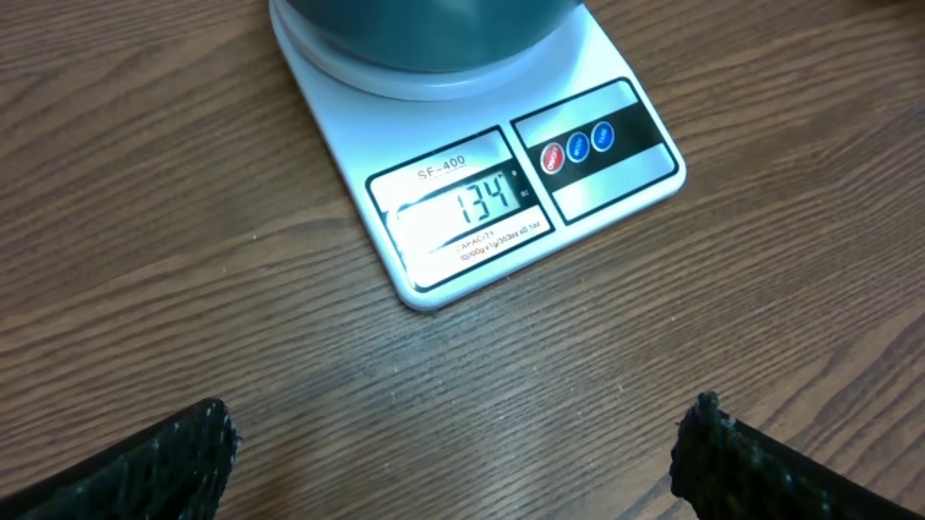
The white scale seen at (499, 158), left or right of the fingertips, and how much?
16mm right
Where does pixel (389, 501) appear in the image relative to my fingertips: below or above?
below
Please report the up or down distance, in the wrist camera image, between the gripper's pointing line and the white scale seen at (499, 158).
20mm up
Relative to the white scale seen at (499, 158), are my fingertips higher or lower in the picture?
lower
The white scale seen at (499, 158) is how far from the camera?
213mm
